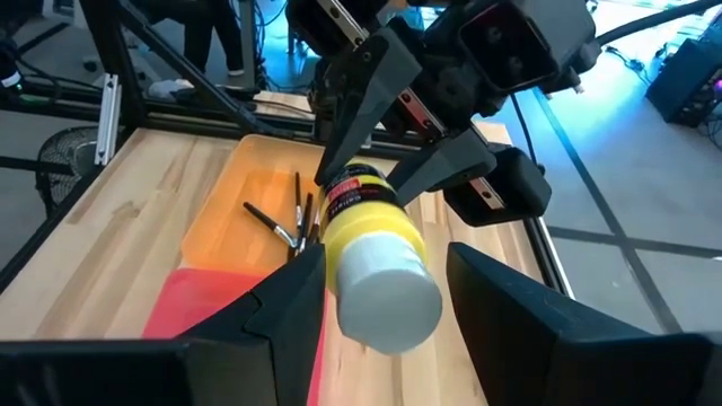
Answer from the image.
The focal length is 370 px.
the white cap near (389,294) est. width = 2.5 cm
